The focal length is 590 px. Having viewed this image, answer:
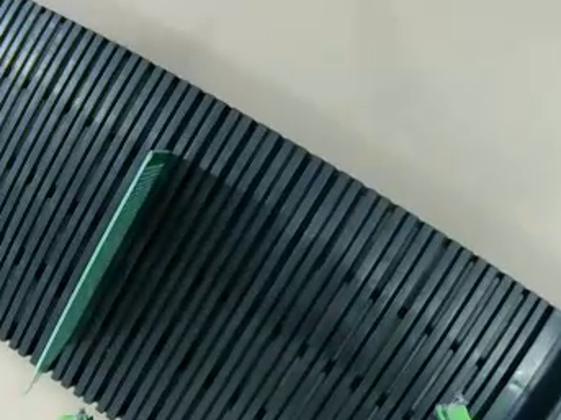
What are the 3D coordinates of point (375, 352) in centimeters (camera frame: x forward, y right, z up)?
(28.3, 4.7, -6.9)

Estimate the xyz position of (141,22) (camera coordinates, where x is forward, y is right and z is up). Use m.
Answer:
(0.325, -0.079, 0.109)

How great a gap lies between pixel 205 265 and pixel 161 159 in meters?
0.058

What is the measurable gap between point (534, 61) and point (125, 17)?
0.232 m

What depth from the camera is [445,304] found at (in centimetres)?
28.2

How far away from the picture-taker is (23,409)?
318 millimetres

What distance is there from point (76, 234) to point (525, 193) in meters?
0.242

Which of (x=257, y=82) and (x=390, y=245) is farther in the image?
(x=257, y=82)

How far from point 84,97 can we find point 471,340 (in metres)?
0.237

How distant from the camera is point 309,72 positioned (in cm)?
31.4

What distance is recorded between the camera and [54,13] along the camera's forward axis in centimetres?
31.0

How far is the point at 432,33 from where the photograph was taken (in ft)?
1.007

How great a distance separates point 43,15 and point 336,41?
0.166 m

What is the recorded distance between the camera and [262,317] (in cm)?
29.1

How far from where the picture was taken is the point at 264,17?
1.041ft

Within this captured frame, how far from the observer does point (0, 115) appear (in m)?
0.308

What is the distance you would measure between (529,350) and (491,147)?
10.7cm

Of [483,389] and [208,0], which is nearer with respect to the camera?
[483,389]

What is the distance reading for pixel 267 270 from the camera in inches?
11.45

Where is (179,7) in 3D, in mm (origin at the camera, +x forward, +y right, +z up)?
(323, -57, 116)

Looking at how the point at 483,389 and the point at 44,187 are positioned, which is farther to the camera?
the point at 44,187
